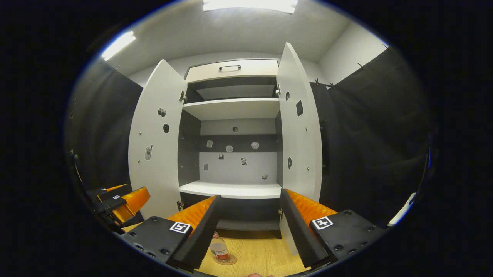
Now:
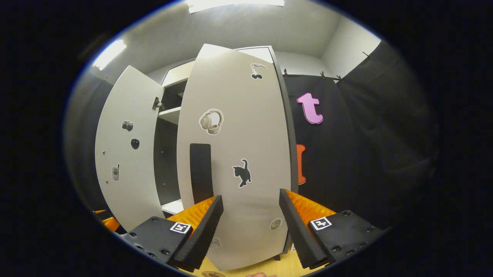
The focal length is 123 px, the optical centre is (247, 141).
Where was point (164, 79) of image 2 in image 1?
[186, 76]
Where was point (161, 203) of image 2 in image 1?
[179, 184]
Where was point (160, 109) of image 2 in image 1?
[184, 101]
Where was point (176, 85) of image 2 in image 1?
[198, 82]
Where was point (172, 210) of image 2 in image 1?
[188, 190]
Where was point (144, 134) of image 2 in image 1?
[173, 121]
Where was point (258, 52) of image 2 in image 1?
[270, 64]
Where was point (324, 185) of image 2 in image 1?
hidden
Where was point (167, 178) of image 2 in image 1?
[184, 162]
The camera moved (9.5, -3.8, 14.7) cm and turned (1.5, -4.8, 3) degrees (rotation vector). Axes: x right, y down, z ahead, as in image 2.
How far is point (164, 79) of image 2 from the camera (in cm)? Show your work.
Same point in image 1: (186, 76)
Lens distortion: too large to triangulate
Depth ~ 43.8 cm
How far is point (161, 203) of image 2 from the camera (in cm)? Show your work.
Same point in image 1: (179, 184)
Lens distortion: too large to triangulate
Depth ~ 36.1 cm
